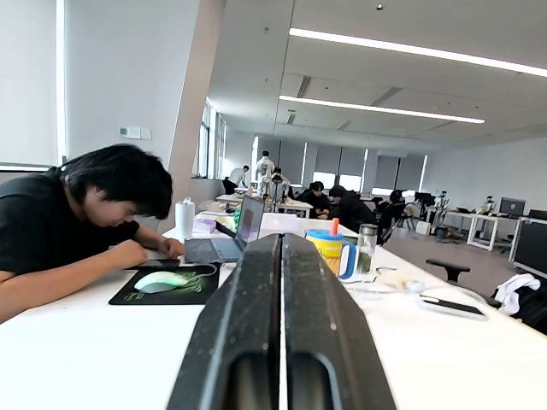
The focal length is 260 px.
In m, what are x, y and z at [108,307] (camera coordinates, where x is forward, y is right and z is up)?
(0.567, -0.373, -0.182)

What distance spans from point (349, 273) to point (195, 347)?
2.081 feet

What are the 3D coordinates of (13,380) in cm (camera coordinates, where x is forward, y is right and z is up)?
(34.5, -36.7, -21.6)

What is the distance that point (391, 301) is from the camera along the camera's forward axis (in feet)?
2.444

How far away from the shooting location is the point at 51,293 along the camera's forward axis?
552mm

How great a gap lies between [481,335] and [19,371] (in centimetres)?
88.5

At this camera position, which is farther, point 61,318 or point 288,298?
point 61,318

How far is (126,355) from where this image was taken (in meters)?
0.427

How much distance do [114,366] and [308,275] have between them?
473 millimetres

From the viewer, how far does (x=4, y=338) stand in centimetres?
42.6

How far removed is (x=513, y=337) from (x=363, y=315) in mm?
797

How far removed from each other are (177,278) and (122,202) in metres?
0.264

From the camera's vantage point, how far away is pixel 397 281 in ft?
2.879

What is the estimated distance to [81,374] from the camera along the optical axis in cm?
37.7

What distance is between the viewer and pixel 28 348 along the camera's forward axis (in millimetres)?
415

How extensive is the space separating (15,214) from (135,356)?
44.6cm

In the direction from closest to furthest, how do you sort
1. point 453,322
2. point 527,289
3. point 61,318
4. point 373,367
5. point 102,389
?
point 373,367 < point 102,389 < point 61,318 < point 453,322 < point 527,289

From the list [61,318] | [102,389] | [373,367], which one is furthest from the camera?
[61,318]

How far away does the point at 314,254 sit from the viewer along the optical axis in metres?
0.077

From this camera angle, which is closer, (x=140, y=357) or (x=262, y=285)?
(x=262, y=285)

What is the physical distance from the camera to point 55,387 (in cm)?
34.7

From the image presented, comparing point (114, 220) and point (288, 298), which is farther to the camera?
point (114, 220)

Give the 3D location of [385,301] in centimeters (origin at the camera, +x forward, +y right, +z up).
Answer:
(73.5, 29.9, -22.2)
